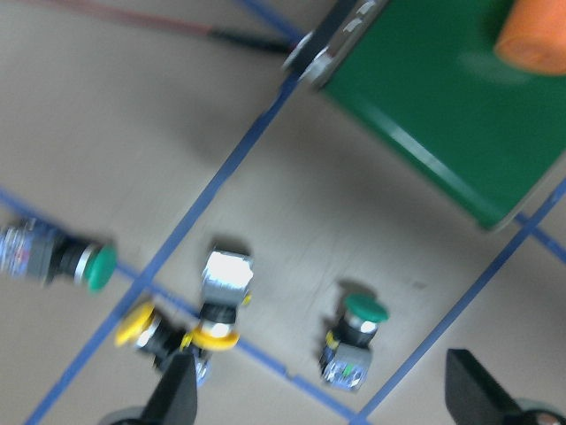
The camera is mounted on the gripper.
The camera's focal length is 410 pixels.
Operator: Is the surface at (285, 104) further back in the scene than the surface at (395, 411)?
Robot: No
Operator: Quick one: the surface at (415, 359) or the surface at (68, 155), which is farther out from the camera?
Robot: The surface at (415, 359)
Operator: distance camera the surface at (141, 274)
Robot: About 34.3 centimeters
